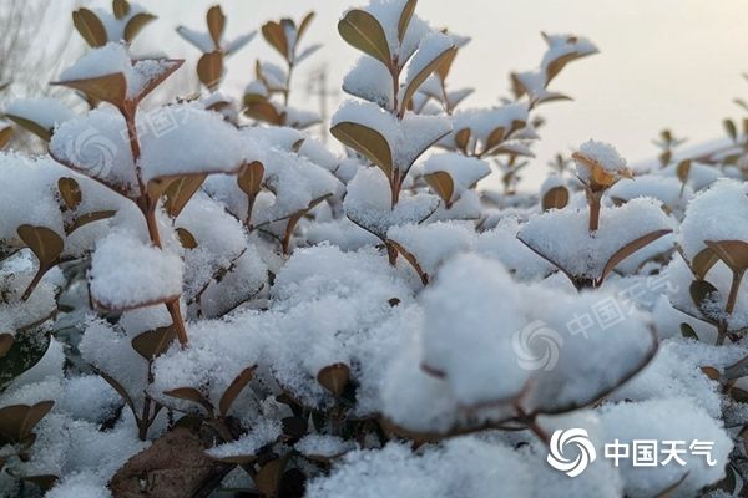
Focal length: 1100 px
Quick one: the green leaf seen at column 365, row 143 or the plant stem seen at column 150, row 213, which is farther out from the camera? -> green leaf
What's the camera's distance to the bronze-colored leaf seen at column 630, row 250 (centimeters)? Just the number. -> 35.6
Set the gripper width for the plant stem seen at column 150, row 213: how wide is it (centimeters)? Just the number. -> 0.3
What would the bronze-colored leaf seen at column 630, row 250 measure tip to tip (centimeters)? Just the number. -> 2.8
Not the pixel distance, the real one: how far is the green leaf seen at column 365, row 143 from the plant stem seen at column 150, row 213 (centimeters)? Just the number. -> 9.4
